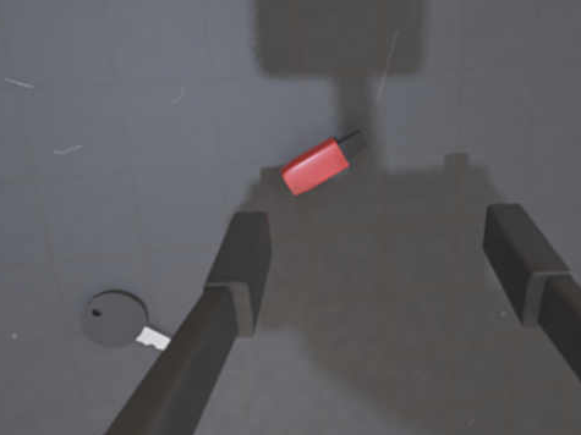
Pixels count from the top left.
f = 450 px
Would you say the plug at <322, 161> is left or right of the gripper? Left.
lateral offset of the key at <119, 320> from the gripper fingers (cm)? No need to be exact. Left 11 cm.
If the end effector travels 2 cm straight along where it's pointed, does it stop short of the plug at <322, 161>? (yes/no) Yes.
